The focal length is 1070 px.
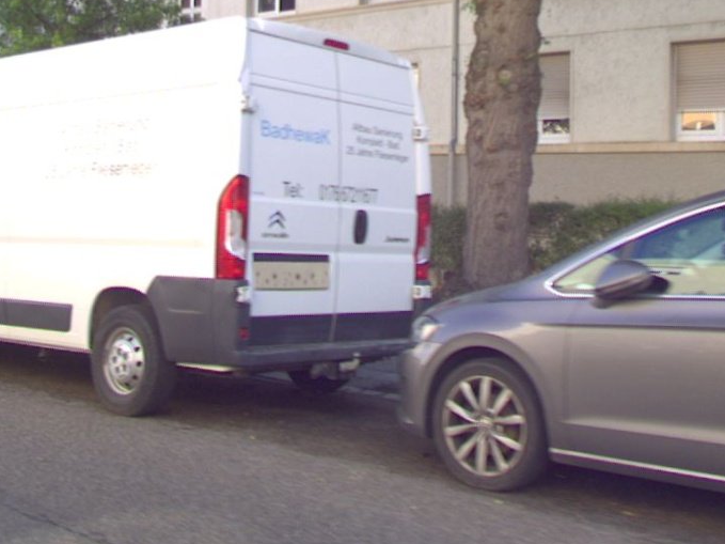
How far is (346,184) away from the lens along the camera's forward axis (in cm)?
693

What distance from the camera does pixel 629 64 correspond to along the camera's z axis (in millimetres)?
18785

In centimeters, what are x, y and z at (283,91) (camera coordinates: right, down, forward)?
(-49, -109, 650)

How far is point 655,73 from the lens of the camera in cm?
1848

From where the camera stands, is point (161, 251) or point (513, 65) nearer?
point (161, 251)

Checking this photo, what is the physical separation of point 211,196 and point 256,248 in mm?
404

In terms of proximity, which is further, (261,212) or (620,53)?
(620,53)

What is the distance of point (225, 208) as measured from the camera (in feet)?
20.2

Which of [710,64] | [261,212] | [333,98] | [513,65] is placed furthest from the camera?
[710,64]

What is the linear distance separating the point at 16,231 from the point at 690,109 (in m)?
13.7

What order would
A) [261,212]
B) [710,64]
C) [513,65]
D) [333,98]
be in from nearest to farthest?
[261,212]
[333,98]
[513,65]
[710,64]

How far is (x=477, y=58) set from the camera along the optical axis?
11056 mm

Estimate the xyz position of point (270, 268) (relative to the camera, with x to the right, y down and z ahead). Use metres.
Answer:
(-0.55, -0.02, 6.42)

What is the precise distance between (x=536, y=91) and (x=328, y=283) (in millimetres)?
5030

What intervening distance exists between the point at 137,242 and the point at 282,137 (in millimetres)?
1130

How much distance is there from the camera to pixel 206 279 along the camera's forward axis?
20.6ft

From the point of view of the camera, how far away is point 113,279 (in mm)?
6806

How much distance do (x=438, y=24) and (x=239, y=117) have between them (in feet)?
52.2

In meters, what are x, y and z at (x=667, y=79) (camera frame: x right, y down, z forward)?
(5.30, -3.24, 18.33)

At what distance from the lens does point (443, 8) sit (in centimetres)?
2126

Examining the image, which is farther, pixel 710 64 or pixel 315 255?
pixel 710 64

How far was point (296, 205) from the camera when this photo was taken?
21.6 feet

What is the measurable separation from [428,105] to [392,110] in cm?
40
